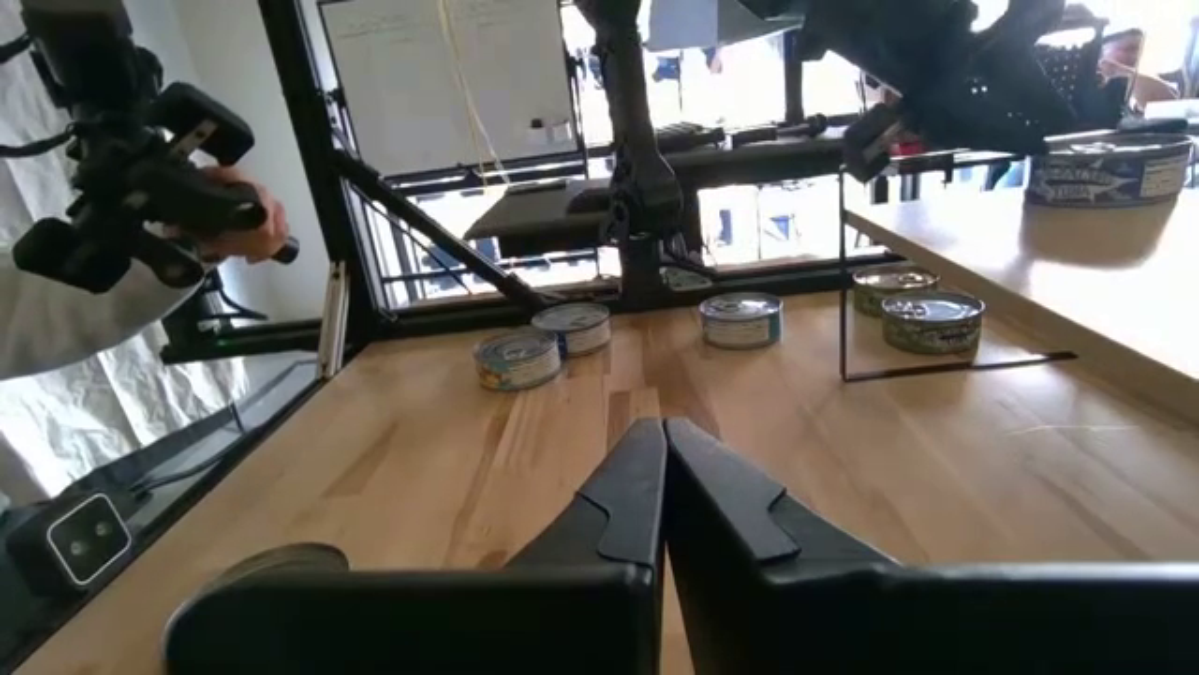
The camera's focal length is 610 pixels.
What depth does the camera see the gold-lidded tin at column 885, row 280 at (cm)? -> Maybe 65 cm.
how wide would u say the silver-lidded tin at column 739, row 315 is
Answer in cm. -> Roughly 8 cm.
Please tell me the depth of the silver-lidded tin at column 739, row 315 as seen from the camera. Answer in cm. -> About 61 cm.
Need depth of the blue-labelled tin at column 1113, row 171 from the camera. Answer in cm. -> 37 cm or so.
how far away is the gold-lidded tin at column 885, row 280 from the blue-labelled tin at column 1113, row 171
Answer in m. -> Best guess: 0.29 m.
